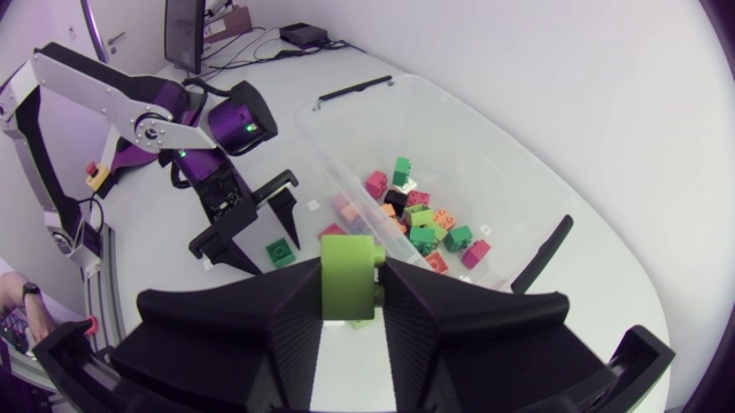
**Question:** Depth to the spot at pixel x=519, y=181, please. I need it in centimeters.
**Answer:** 25.1 centimeters

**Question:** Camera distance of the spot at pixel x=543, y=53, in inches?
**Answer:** 14.3 inches

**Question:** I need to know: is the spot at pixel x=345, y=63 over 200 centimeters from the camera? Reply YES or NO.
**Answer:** NO

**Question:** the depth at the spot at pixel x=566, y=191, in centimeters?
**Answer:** 20.1 centimeters

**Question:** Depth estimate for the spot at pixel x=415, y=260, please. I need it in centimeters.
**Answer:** 17.0 centimeters

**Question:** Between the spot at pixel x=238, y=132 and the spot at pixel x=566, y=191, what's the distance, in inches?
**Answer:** 13.0 inches

